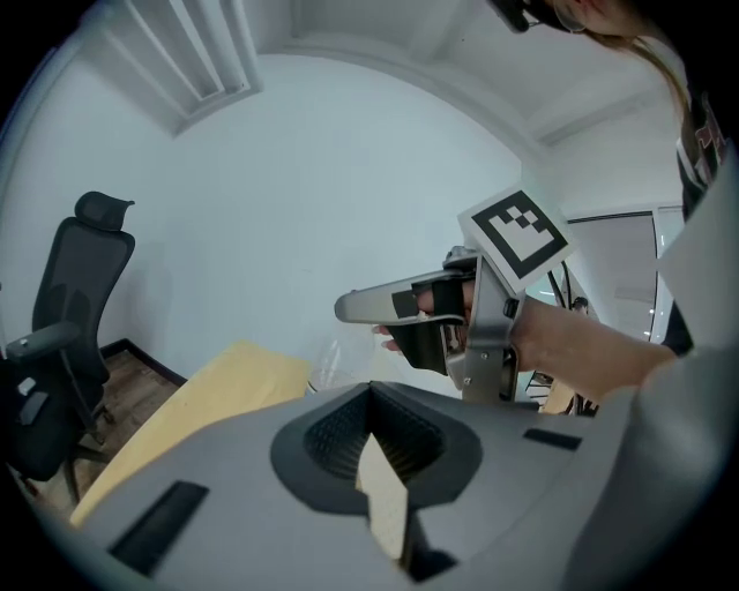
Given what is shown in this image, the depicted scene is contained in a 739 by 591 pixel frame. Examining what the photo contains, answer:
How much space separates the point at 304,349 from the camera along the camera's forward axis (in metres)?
0.846

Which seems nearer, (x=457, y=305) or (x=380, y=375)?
(x=457, y=305)

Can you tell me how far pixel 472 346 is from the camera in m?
0.104

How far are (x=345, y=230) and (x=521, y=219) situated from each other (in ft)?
2.625

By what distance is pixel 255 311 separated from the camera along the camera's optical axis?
0.778 m

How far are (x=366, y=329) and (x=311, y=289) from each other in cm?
34.5

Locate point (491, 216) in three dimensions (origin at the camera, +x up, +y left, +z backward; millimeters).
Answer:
(51, -79, -92)

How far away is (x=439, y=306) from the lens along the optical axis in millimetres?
117

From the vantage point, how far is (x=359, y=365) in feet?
2.988

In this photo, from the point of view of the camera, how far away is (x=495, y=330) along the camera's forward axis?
9.6 centimetres

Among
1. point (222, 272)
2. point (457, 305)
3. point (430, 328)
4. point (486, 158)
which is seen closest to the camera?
point (457, 305)

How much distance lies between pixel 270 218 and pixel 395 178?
0.667 meters

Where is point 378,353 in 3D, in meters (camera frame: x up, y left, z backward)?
(-0.317, -0.055, -0.920)

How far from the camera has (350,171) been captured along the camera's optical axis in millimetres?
773

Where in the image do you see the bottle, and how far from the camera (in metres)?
[331,364], 0.881 metres

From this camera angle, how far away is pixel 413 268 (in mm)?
899

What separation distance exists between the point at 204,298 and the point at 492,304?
3.659ft

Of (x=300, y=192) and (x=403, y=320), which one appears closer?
(x=403, y=320)
